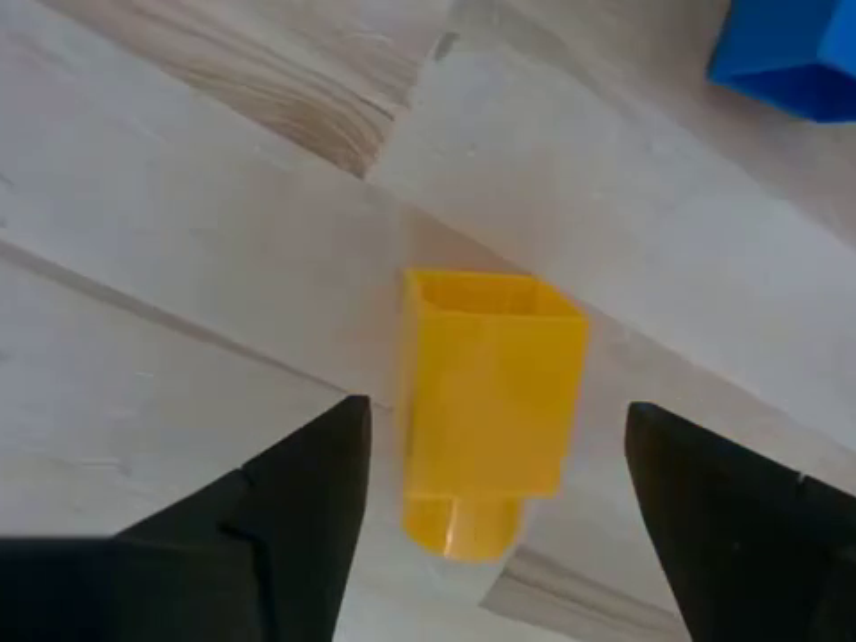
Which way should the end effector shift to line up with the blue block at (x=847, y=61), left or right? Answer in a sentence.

In this image, the blue block at (x=847, y=61) sits on the gripper's right.

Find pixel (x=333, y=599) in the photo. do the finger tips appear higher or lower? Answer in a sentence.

The finger tips are higher in the photo.

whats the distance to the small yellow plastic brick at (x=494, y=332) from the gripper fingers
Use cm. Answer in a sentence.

From the fingertips, the distance to the small yellow plastic brick at (x=494, y=332) comes to 1.8 centimetres.

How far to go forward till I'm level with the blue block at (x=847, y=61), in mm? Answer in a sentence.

The along-axis distance from the fingertips to the blue block at (x=847, y=61) works out to 10 millimetres.

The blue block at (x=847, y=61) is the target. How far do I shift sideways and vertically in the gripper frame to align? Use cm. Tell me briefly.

Move 5.6 centimetres right and 6.3 centimetres up.

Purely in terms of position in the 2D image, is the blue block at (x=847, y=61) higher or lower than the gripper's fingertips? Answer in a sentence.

The blue block at (x=847, y=61) is higher in the 2D image.

